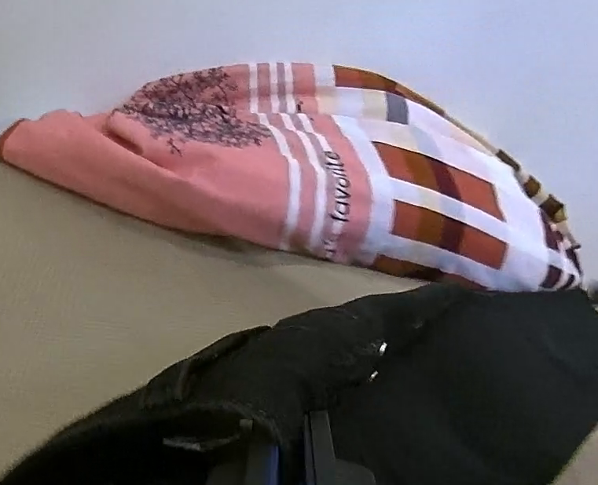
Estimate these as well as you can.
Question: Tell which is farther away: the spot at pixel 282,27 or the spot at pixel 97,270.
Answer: spot at pixel 282,27

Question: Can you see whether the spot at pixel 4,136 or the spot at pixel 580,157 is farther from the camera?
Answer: spot at pixel 580,157

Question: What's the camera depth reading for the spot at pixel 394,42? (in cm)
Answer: 55.6

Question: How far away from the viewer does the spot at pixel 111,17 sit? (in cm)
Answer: 47.2

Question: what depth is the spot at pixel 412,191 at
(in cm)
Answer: 44.4

